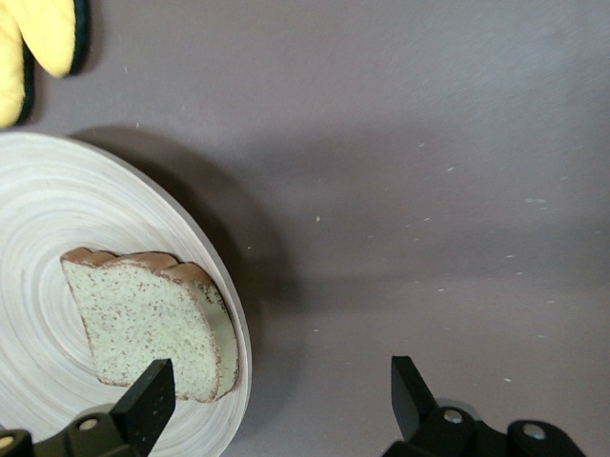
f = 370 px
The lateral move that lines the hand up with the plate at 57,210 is 182 millimetres left.
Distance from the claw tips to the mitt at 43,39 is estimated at 271 millimetres.
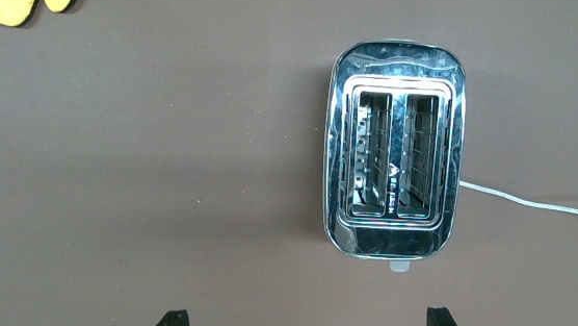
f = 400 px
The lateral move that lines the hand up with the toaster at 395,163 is 81 millimetres right.
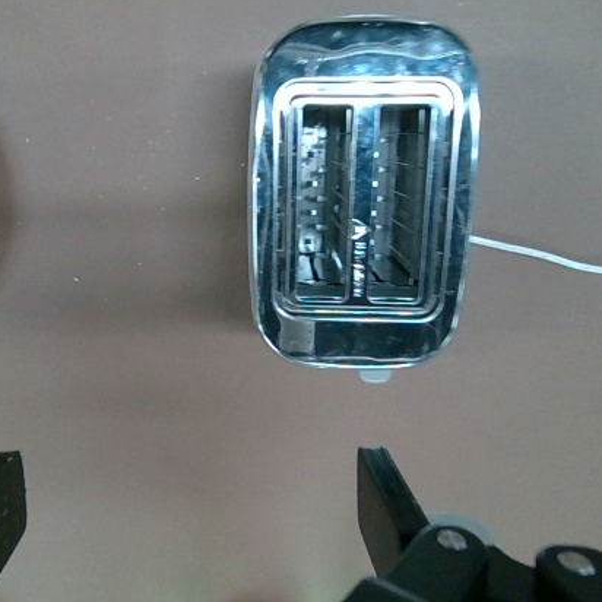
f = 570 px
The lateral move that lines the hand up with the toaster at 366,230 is 110 millimetres right.
